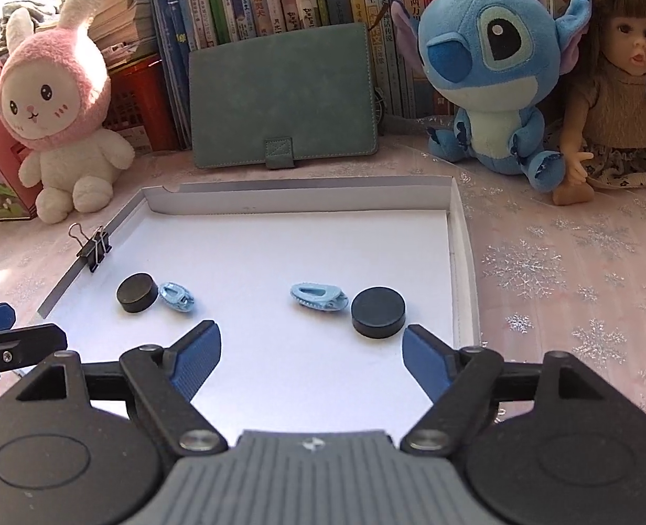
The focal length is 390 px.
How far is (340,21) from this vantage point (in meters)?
0.41

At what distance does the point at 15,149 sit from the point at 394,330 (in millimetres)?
548

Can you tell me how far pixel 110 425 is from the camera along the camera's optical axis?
57 millimetres

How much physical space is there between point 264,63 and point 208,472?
42.1 centimetres

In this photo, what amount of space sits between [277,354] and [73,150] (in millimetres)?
366

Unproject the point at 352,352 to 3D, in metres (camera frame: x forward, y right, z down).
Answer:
(0.225, 0.017, 0.053)

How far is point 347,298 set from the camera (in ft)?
0.84

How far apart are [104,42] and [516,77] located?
0.47 meters

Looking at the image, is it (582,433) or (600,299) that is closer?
(582,433)

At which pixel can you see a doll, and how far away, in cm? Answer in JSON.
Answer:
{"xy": [624, 99], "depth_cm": 26.4}

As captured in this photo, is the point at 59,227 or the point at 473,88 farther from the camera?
the point at 59,227

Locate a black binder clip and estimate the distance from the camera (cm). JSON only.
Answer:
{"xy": [93, 242], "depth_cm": 29.5}

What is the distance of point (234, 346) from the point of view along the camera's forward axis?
24.0cm

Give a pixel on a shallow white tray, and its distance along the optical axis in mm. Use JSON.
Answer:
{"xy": [299, 191], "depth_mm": 325}

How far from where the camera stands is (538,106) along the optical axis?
30.4 centimetres

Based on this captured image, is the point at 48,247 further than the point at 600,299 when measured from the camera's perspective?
Yes

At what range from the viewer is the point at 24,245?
1.240 ft

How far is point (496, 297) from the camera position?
9.49 inches

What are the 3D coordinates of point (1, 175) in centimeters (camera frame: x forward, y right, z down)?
(39.3, -44.2, -10.9)

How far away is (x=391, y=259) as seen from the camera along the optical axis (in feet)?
0.91
